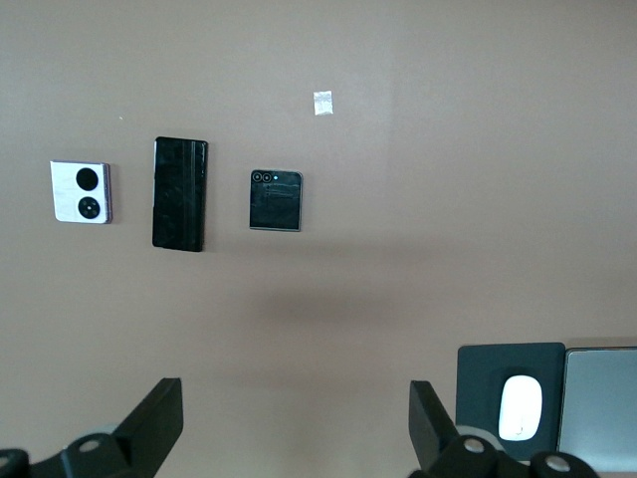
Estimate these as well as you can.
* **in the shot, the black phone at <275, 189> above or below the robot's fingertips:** above
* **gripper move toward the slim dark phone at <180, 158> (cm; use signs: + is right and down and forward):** (-18.4, -14.6, +37.9)
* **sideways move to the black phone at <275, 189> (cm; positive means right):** -5.5
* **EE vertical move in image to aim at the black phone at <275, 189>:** up
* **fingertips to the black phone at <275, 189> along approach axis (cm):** 38.6
